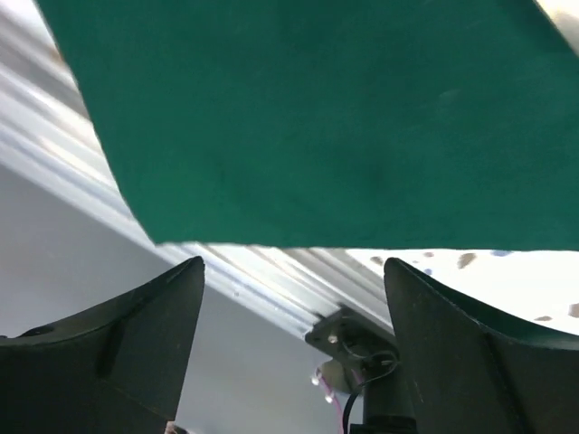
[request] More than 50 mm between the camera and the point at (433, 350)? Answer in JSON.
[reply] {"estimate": true}
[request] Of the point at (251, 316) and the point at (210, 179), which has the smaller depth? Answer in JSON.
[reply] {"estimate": "point at (210, 179)"}
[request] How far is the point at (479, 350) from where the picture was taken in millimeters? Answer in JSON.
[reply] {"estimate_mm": 70}
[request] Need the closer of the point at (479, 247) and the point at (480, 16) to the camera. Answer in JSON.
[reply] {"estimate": "point at (480, 16)"}
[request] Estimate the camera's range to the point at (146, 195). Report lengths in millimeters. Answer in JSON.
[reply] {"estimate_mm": 280}
